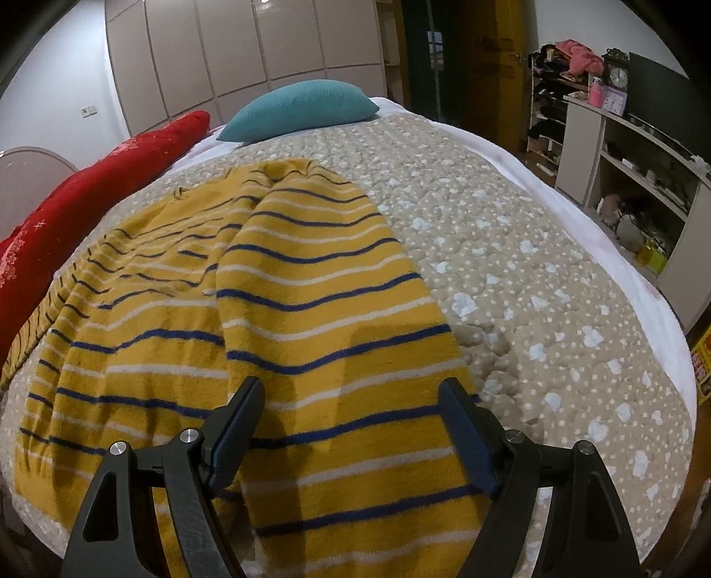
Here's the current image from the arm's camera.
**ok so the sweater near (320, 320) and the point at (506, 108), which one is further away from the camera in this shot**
the point at (506, 108)

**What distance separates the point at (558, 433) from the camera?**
about 9.6 centimetres

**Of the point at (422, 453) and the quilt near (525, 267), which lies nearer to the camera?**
the point at (422, 453)

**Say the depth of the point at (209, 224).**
about 25.7 centimetres

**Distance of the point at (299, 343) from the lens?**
about 14.6 centimetres

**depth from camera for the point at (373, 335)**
about 14.1 centimetres

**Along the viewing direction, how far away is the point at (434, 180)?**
about 28.3 centimetres

